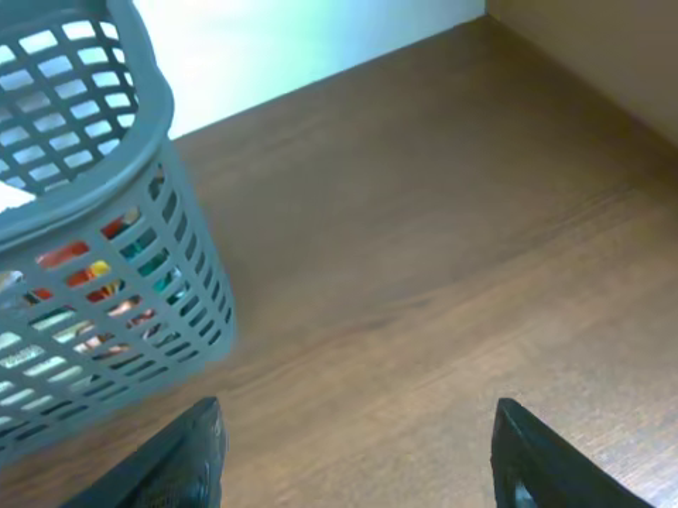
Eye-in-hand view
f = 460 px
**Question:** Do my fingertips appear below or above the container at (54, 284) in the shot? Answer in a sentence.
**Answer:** The fingertips appear below the container at (54, 284) in the shot.

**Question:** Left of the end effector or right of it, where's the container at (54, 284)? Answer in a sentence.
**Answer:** To reach the container at (54, 284), the hand has to go left.

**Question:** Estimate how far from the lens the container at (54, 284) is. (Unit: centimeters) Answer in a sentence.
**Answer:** The distance between the lens and the container at (54, 284) is 26.6 cm.

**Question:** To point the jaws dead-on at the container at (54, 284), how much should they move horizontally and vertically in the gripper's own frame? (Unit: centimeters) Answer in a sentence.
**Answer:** The in-plane displacement from the gripper axis to the container at (54, 284) amounts to 17.9 cm to the left and 5.6 cm down.

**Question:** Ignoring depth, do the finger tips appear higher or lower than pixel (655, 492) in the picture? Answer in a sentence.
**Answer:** In the picture, the finger tips appear higher than pixel (655, 492).

